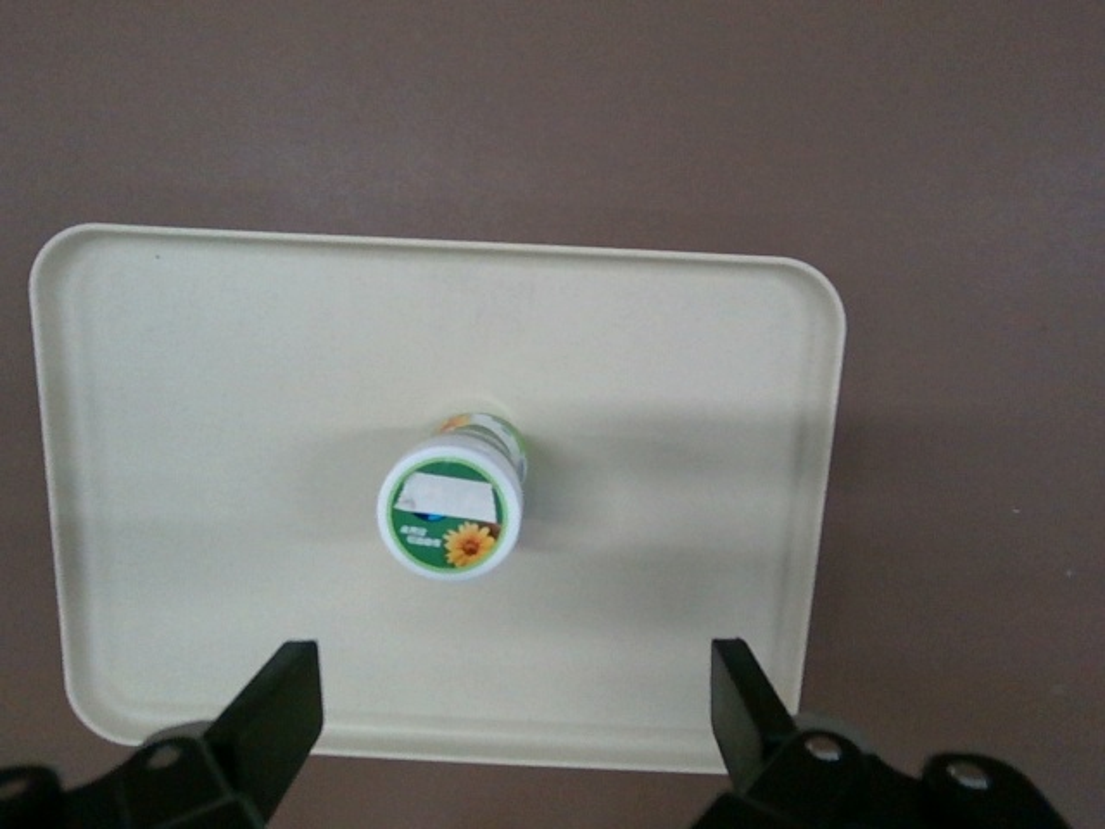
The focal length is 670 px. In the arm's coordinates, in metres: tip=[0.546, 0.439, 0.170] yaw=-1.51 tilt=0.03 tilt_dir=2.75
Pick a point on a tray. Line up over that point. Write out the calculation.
Tray: at (239, 380)
Spot straight below the gripper: (547, 465)
Offset right in the picture ≈ -0.150 m
Offset up in the picture ≈ 0.046 m
Picture right, in the arm's axes = (cos(yaw), sin(yaw)) = (cos(-1.51), sin(-1.51)) = (0.061, -0.998)
Picture up, in the arm's axes = (-sin(yaw), cos(yaw)) = (0.998, 0.061)
Move = offset right × picture right + offset up × picture up = -0.150 × (0.061, -0.998) + 0.046 × (0.998, 0.061) = (0.037, 0.153) m
Goal = tip + move = (0.546, 0.439) + (0.037, 0.153) = (0.583, 0.592) m
Distance to move = √(0.037² + 0.153²) = 0.157 m
Already lined up (within 0.02 m)? 0.157 ≥ 0.02, so no
